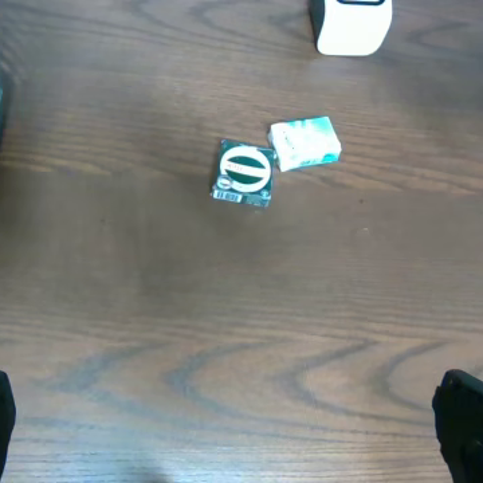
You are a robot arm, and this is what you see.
Turning the camera which way, left or right, would fail to move the white barcode scanner toward the centre of the frame? Format: JSON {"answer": "left"}
Because of the white barcode scanner, which side of the frame is the safe lane, right or left? Format: JSON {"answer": "left"}
